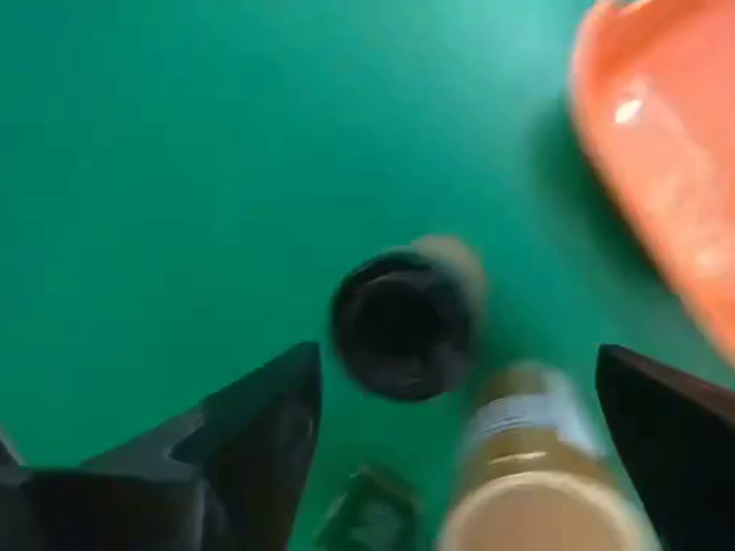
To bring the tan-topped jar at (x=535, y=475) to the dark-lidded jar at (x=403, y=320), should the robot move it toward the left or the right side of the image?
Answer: left
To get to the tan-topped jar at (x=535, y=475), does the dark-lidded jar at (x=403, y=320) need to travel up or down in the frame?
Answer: down
